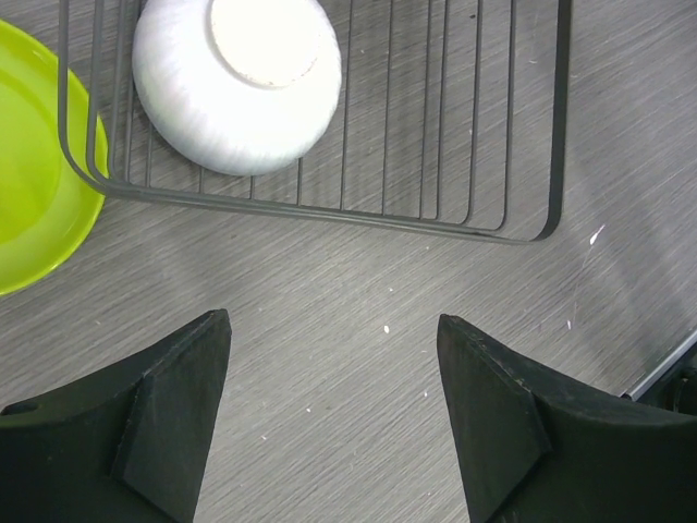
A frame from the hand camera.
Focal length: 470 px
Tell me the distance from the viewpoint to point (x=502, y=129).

39.7 centimetres.

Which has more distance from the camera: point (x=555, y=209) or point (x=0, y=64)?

Point (x=555, y=209).

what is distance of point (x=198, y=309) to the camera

29.6 centimetres.

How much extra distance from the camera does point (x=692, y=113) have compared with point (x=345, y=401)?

16.6 centimetres.

